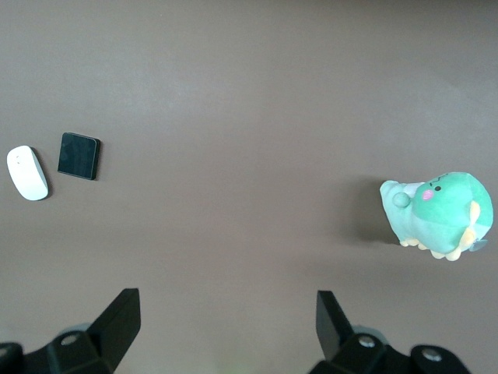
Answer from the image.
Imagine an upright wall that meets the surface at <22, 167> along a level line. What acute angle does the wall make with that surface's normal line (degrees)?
5

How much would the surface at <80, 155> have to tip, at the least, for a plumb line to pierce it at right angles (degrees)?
1

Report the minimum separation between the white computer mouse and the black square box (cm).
3.0

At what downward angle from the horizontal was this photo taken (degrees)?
82

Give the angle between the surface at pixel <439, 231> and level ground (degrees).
49

